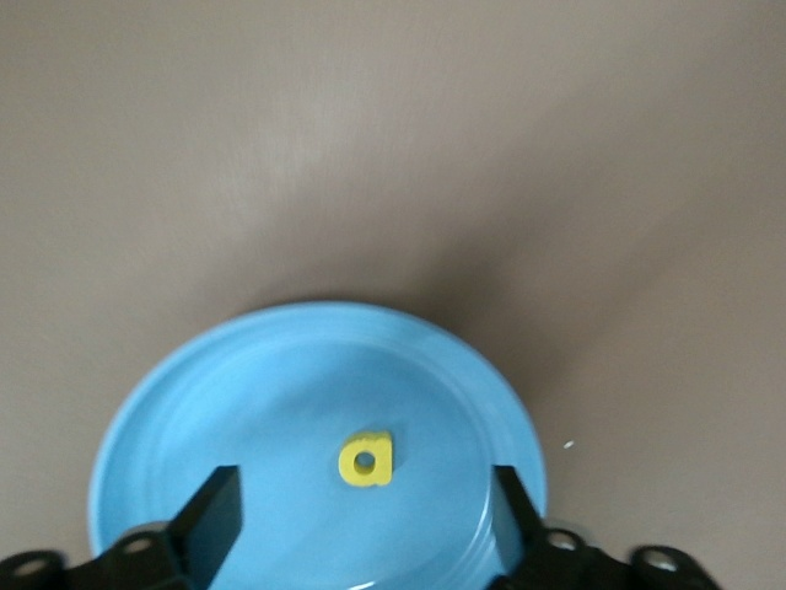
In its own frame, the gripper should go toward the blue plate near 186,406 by eighty-three millimetres to the left and eleven millimetres up.
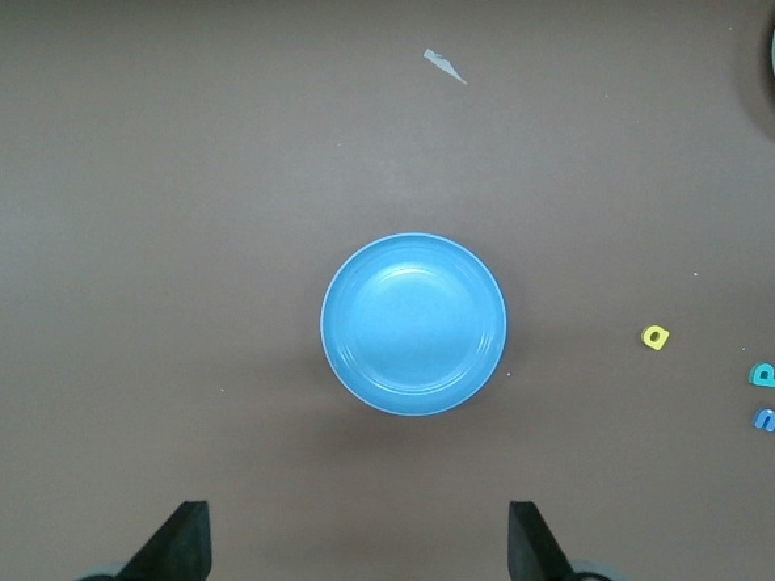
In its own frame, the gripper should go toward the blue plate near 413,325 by thirty-three millimetres to the right and twenty-one millimetres up.
